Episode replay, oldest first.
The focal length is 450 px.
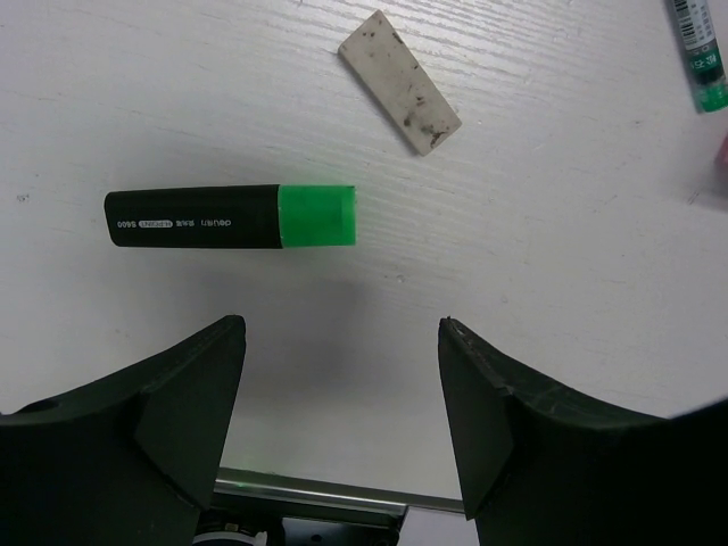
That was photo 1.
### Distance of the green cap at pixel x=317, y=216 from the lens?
18.7 cm.

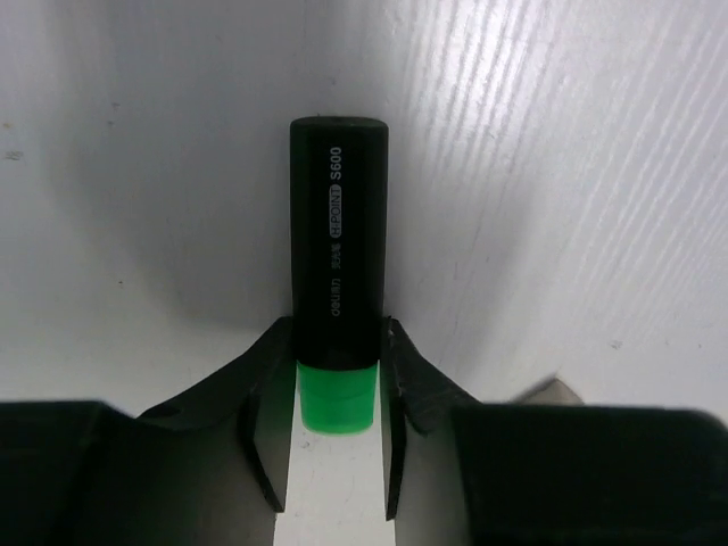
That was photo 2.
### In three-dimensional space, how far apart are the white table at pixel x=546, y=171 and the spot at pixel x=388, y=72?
5.0 cm.

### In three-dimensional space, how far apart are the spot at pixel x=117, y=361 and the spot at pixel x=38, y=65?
9.6 cm.

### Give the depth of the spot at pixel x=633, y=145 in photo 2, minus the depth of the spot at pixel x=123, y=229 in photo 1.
-7.1 cm.

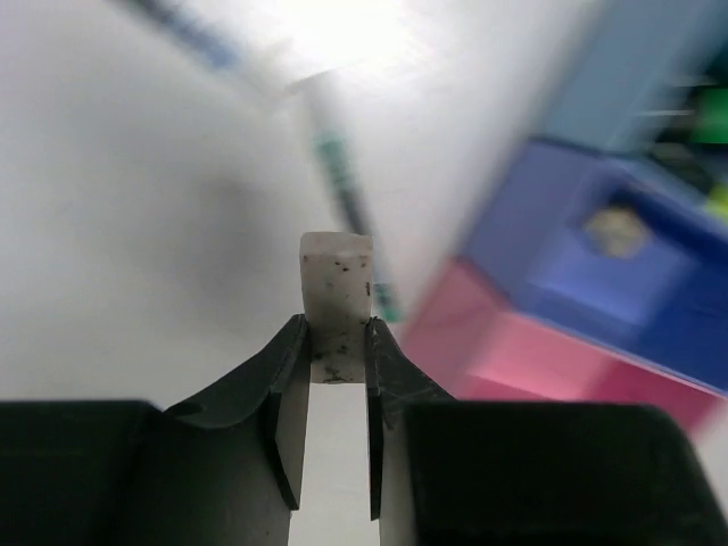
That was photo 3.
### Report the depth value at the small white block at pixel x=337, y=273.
12.4 cm.

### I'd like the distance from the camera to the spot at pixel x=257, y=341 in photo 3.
26.0 cm.

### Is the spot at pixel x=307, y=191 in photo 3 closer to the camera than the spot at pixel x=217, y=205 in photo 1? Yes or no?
No.

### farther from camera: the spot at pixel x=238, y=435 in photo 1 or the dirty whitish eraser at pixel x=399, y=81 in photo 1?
The spot at pixel x=238, y=435 in photo 1.

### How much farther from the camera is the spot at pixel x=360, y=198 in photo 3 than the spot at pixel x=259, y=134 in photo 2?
11.8 cm.

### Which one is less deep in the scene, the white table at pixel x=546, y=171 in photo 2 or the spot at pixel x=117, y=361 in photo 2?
The white table at pixel x=546, y=171 in photo 2.

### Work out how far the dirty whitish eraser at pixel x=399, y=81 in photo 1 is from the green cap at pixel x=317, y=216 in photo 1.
6.2 cm.

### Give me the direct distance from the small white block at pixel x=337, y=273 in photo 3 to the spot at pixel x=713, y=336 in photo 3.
27.3 cm.

